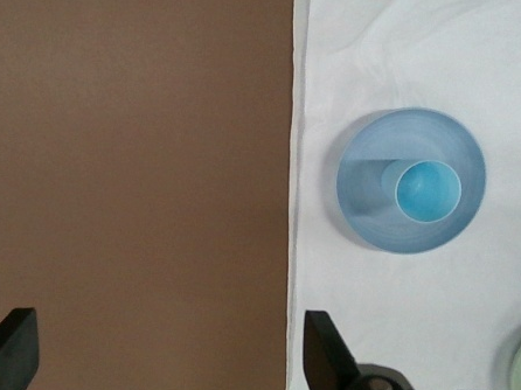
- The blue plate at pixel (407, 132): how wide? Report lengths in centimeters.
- Roughly 20 centimeters.
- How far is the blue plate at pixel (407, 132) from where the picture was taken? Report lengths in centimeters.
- Roughly 61 centimeters.
